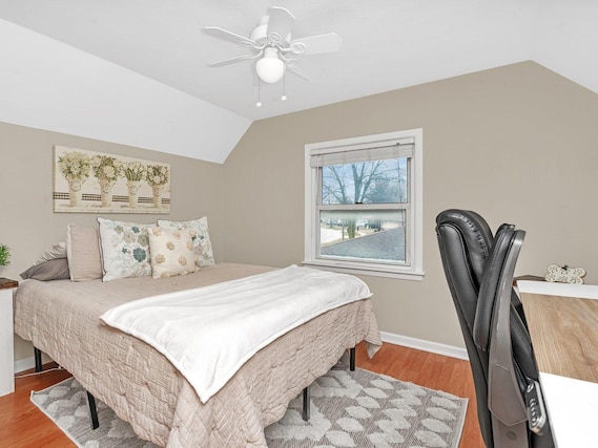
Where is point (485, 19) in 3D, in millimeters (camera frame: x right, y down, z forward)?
(1124, -1244, 2013)

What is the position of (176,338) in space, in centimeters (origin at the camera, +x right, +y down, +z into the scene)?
(-51, 47, 131)

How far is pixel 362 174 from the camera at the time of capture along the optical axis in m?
3.43

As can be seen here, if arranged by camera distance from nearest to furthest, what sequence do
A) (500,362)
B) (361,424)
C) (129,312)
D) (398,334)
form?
1. (500,362)
2. (129,312)
3. (361,424)
4. (398,334)

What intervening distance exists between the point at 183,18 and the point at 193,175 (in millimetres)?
2112

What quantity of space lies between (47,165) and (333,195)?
8.72 ft

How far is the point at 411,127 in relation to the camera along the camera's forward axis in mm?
3052

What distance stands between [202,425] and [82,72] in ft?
8.54

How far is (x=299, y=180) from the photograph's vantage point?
3.69m

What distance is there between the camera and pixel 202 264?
3077mm

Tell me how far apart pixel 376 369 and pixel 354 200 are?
1.65 metres

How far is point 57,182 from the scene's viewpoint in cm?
263

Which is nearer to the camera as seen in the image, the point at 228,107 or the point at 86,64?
the point at 86,64

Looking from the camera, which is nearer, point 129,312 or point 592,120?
point 129,312

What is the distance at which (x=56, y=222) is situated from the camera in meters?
2.66

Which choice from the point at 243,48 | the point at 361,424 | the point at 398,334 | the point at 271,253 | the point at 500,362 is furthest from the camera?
the point at 271,253

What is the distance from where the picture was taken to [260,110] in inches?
144

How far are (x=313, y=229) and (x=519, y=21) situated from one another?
7.83 feet

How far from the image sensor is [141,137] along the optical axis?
320 centimetres

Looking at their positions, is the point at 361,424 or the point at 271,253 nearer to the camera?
the point at 361,424

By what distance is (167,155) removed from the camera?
3543 millimetres

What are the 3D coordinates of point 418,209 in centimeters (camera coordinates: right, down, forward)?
(109, -14, 302)

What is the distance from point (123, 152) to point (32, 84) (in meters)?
0.92
